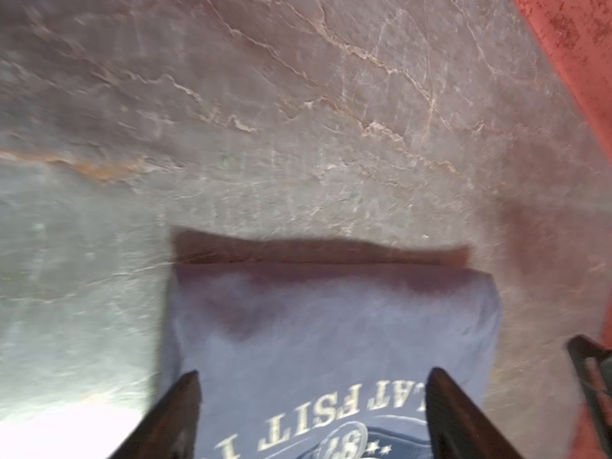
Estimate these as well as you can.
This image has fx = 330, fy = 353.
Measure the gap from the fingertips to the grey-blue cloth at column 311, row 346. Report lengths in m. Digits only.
0.093
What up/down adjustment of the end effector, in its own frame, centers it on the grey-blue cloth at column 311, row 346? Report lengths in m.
0.062 down
